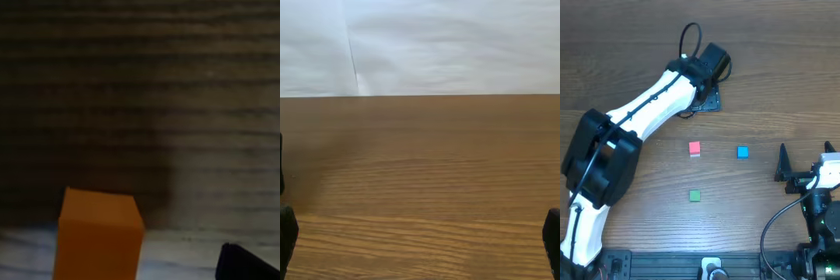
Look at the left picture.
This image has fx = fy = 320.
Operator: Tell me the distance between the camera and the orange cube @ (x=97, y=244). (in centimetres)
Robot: 9.9 cm
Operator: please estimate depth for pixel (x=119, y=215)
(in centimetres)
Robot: 10.6 cm
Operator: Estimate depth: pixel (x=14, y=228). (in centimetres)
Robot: 12.0 cm
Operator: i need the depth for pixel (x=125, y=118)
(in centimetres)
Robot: 12.0 cm
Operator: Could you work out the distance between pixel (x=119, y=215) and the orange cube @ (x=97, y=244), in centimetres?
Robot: 1.2 cm
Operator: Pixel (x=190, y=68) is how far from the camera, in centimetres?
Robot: 12.1 cm
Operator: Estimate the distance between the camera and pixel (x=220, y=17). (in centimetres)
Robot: 11.9 cm
